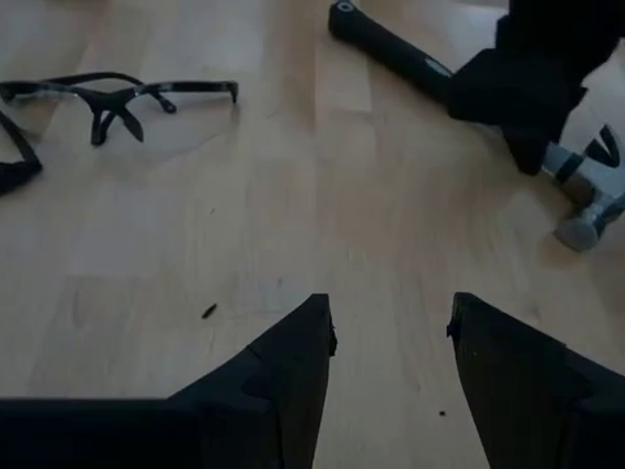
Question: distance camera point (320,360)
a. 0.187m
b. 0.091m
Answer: b

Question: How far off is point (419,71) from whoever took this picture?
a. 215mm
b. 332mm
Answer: b

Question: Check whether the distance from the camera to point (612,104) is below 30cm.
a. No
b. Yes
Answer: a

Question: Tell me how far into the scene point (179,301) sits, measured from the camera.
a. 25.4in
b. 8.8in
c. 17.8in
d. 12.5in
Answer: b

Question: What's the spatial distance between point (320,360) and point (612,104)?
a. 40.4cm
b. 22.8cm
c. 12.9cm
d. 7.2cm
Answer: a

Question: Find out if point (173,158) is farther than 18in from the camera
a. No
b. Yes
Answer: a

